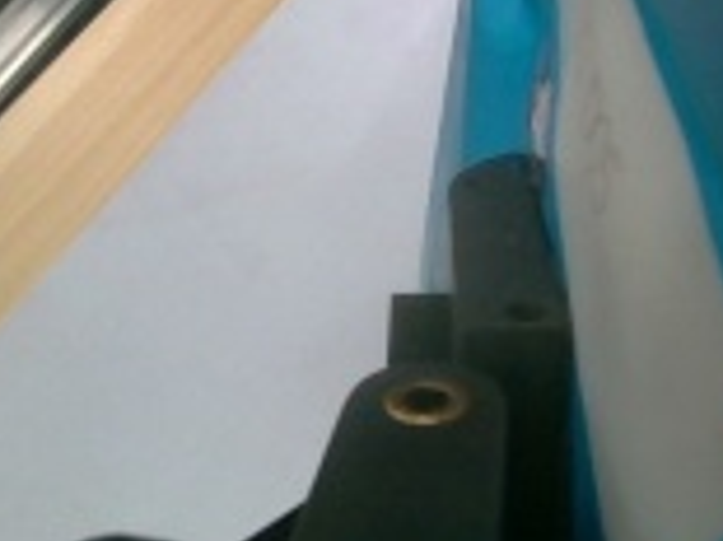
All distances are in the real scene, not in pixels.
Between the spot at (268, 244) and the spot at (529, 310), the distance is 295 millimetres.
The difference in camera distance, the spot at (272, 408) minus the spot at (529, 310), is 266 millimetres.
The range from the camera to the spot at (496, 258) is 92 millimetres.
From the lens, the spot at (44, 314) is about 377 millimetres away.
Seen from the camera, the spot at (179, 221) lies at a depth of 386 millimetres.
